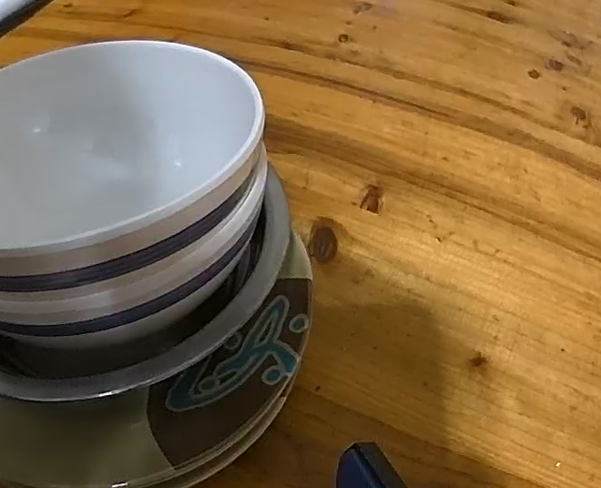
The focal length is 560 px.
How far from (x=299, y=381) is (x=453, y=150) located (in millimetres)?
167

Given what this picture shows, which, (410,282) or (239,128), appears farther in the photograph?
(410,282)

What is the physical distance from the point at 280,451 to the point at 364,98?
0.727 feet

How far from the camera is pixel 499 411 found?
7.90 inches

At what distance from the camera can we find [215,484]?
0.177 metres

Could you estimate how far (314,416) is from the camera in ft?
0.646

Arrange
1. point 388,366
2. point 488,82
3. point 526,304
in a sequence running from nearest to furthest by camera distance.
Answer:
point 388,366
point 526,304
point 488,82

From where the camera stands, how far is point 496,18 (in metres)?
0.435

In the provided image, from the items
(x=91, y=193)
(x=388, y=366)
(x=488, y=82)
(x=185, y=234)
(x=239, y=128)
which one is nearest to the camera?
(x=185, y=234)

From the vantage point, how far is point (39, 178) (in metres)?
0.179

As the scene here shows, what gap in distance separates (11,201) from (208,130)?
0.070 meters

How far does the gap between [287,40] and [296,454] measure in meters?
0.293

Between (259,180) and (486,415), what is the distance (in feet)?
0.411

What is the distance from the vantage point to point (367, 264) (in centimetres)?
24.6

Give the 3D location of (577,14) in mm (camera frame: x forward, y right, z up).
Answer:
(474, 287, 225)

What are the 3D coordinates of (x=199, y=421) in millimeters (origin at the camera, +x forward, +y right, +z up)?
(159, -29, -53)

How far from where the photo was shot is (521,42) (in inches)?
16.12

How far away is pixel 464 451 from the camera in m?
0.190

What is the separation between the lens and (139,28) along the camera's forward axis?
1.308 feet

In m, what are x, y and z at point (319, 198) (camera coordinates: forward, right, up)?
(0.272, 0.009, 0.022)

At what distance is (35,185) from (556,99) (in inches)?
13.12

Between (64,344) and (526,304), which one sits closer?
(64,344)

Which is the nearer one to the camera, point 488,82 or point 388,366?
point 388,366
